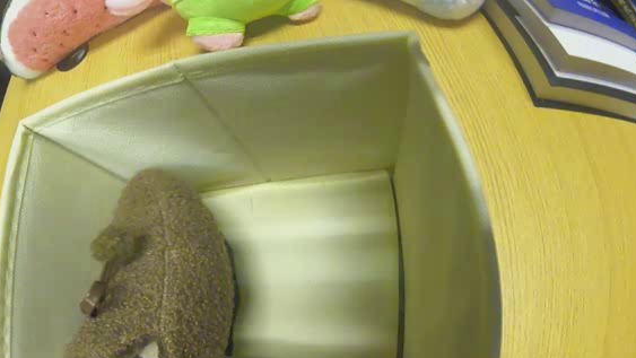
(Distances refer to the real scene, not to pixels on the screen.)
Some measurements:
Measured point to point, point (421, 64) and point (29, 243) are 19.4 cm apart.
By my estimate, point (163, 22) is 39.9 cm from the camera.
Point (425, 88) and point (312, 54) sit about 4.4 cm from each other.
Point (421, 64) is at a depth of 12.8 cm.
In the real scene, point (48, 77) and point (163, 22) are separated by 19.4 cm, point to point.
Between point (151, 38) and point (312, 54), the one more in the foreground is point (312, 54).
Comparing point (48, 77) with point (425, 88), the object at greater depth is point (48, 77).
